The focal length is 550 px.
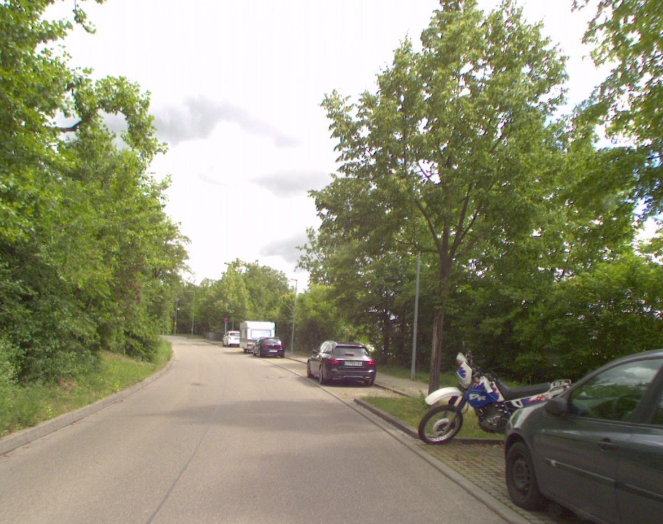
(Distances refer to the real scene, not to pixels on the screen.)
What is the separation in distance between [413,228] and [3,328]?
30.2 ft

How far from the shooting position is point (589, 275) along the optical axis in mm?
15324

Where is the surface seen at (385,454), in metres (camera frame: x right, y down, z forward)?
(0.70, 2.55, 7.18)

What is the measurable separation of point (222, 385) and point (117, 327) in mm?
4412

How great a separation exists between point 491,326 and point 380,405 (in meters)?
7.61

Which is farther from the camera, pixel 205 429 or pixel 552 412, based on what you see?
pixel 205 429

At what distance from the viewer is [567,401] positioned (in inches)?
174

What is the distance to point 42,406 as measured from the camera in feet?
26.8

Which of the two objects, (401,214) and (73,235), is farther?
(401,214)

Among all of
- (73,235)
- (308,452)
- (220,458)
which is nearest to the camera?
(220,458)

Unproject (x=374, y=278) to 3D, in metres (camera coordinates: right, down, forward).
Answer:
(1.88, 0.87, 26.10)

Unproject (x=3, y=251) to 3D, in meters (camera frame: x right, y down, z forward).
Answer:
(-6.35, -0.20, 10.12)

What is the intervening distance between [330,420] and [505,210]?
5235 mm

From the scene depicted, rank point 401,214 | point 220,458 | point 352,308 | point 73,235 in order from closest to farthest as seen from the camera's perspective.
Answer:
point 220,458 → point 73,235 → point 401,214 → point 352,308

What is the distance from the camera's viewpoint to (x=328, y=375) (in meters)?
17.3

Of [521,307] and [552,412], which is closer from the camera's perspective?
[552,412]

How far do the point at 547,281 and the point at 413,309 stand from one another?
7.28m

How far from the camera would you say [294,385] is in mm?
17554

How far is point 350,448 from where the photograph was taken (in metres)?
7.52

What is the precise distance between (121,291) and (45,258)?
6.31 metres

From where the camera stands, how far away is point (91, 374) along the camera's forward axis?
13314 mm

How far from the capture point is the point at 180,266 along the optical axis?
1095 inches

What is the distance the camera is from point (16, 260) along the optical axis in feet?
32.3
